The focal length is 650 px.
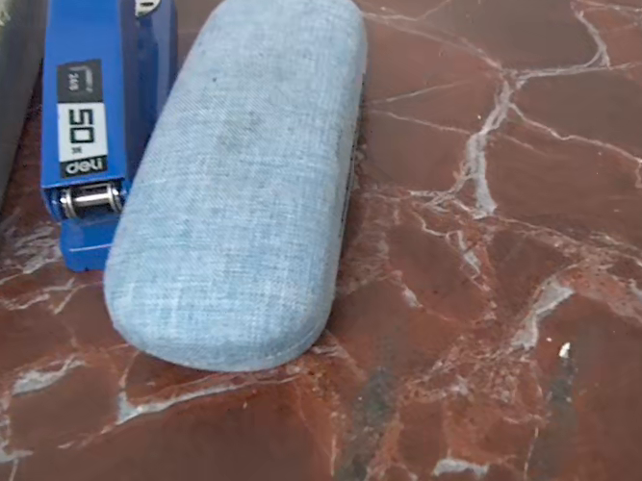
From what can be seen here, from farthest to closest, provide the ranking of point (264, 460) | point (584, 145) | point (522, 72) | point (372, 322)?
point (522, 72) → point (584, 145) → point (372, 322) → point (264, 460)

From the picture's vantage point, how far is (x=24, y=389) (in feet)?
0.654

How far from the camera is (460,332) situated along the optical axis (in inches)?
7.81

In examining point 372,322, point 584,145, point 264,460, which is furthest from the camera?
point 584,145

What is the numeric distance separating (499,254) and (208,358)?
0.100 meters

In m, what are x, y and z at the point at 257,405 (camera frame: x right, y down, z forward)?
(-0.016, 0.044, 0.190)

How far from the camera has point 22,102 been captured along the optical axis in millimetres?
261

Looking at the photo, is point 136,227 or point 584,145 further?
point 584,145

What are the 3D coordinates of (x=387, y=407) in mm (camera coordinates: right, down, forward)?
(20, 45, 185)

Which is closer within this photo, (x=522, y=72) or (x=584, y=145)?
(x=584, y=145)

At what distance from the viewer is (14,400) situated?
19.7 cm

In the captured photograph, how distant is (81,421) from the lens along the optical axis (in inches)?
7.55

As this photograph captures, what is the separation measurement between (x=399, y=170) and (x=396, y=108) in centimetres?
3.4

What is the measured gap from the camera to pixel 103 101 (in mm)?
213

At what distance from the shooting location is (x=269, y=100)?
0.694 ft

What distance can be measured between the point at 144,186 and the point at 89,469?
0.238ft

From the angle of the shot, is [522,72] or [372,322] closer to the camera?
[372,322]

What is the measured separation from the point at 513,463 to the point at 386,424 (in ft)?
0.120

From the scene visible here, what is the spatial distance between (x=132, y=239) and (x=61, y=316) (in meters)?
0.044

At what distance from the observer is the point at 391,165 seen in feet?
0.803

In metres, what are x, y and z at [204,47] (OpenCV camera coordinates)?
(-0.038, -0.062, 0.233)

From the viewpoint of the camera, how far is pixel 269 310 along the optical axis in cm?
17.3

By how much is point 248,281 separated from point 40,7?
0.174 metres
